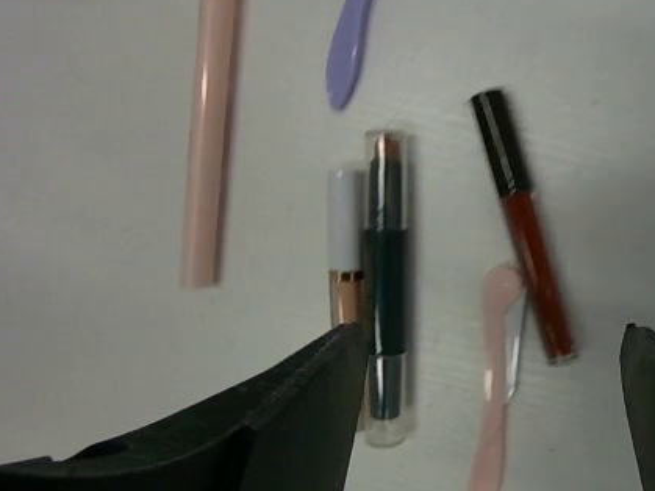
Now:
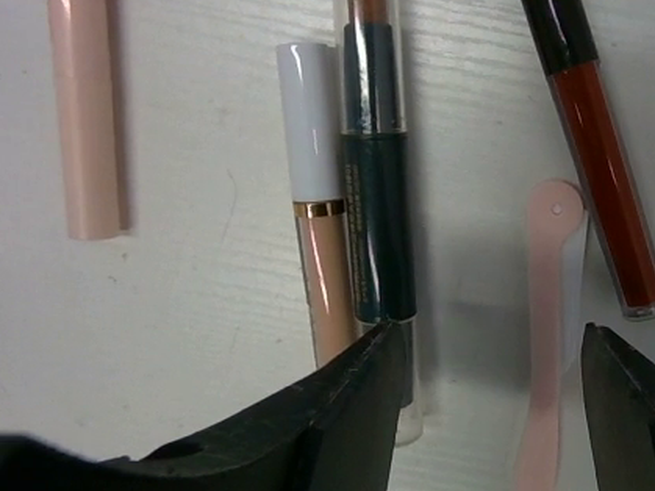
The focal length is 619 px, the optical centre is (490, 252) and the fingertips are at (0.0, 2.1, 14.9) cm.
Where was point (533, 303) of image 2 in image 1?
[485, 350]
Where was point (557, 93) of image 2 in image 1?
[505, 209]
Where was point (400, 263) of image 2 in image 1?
[396, 316]
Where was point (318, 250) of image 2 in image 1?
[341, 304]
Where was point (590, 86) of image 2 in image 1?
[526, 205]
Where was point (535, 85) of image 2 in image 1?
[493, 202]
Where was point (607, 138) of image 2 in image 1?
[536, 240]
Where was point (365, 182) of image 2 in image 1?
[376, 259]
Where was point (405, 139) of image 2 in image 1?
[405, 234]
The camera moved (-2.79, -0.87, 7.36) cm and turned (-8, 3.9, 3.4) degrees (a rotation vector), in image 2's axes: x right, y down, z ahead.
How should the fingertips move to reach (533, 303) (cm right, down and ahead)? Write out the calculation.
Match in image 1: (485, 350)
Lens distortion: small
Without the rotation = (485, 350) rotated by (8, -3.9, -3.4) degrees = (446, 264)
Shift in x = 446 - 533 = -87 px
Pixels from centre = 446 - 490 = -44 px
Depth = (focal length * move right - pixels from centre * move ahead) / shift = (619 * (-2.79) - (-44) * 7.36) / (-87) = (-1727.01 - (-323.84)) / (-87) = -1403.17 / (-87) = 16.1 cm
Right of the camera = (x - centre x) * depth / focal length = (533 - 490) * 16.1 / 619 = 1.1 cm
Down from the camera = (y - centre y) * depth / focal length = (303 - 252) * 16.1 / 619 = 1.3 cm
From the fingertips = (right, down, depth) - fingertips = (1.1, 1.3, 16.1) - (0.0, 2.1, 14.9) = (1.1, -0.8, 1.2) cm
Would the fingertips close on that exact spot? maybe
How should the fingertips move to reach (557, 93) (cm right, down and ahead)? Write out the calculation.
Match in image 1: (505, 209)
Lens distortion: small
Without the rotation = (505, 209) rotated by (8, -3.9, -3.4) degrees = (457, 121)
Shift in x = 457 - 557 = -100 px
Pixels from centre = 457 - 490 = -33 px
Depth = (focal length * move right - pixels from centre * move ahead) / shift = (619 * (-2.79) - (-33) * 7.36) / (-100) = (-1727.01 - (-242.88)) / (-100) = -1484.13 / (-100) = 14.8 cm
Right of the camera = (x - centre x) * depth / focal length = (557 - 490) * 14.8 / 619 = 1.6 cm
Down from the camera = (y - centre y) * depth / focal length = (93 - 252) * 14.8 / 619 = -3.8 cm
From the fingertips = (right, down, depth) - fingertips = (1.6, -3.8, 14.8) - (0.0, 2.1, 14.9) = (1.6, -5.9, -0.1) cm
Would the fingertips close on that exact spot? no
